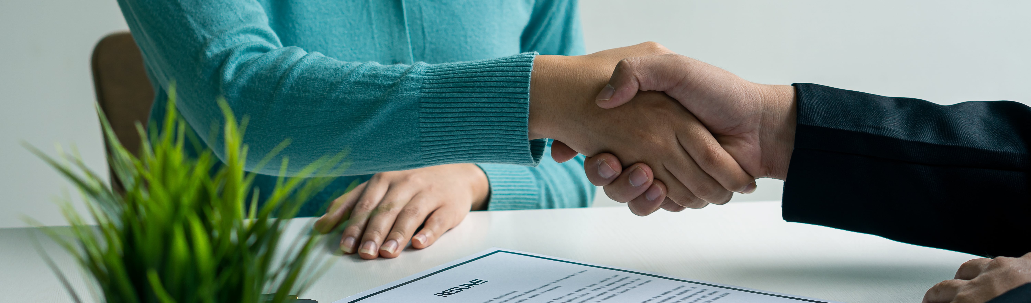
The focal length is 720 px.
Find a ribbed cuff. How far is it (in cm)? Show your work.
Location: (478, 112)
Opposite edges: (419, 122), (529, 104)
Apparent span = √((529 − 419)² + (122 − 104)²) = 111 px
Real span ≈ 7.8 cm
Distance = focal length × real span / apparent span = 720 × 7.8 / 111 = 50.6 cm
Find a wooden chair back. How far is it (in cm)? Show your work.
Location: (121, 90)
Opposite edges: (116, 34), (121, 191)
Apparent span = √((121 − 116)² + (191 − 34)²) = 157 px
Real span ≈ 19.9 cm
Distance = focal length × real span / apparent span = 720 × 19.9 / 157 = 91.3 cm
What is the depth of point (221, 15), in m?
0.555
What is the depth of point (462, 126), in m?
0.509
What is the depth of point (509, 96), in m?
0.502
